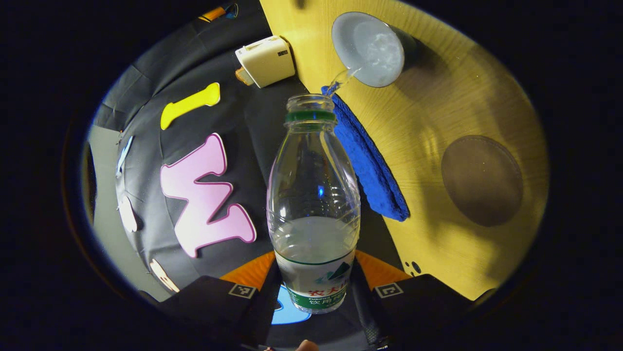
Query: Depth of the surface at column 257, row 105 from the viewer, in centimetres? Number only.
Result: 44
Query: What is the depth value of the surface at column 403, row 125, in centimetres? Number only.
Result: 18
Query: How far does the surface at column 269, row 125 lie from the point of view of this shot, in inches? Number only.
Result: 17
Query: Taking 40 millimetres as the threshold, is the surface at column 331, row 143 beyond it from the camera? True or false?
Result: true
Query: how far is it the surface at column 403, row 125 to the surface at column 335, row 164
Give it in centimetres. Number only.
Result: 18
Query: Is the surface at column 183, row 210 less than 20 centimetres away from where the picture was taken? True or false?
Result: false
